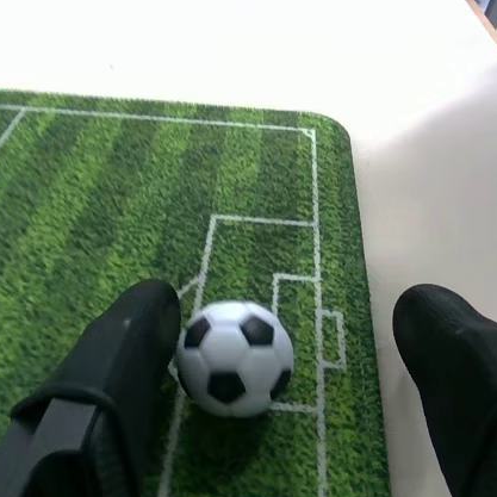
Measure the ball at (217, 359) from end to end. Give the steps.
Physical size ≈ 2.4 cm
Edge pixels: (175, 359), (293, 359)
Size in pixels = 293 - 175 = 118 px
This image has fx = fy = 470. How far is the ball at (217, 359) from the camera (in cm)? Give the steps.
Depth = focal length * physical size / size in pixels = 470 * 2.4 / 118 = 9.6 cm
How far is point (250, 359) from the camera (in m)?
0.09
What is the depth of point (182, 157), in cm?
16.1
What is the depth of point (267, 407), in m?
0.10
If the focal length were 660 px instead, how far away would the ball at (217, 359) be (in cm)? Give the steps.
Depth = focal length * physical size / size in pixels = 660 * 2.4 / 118 = 13.4 cm
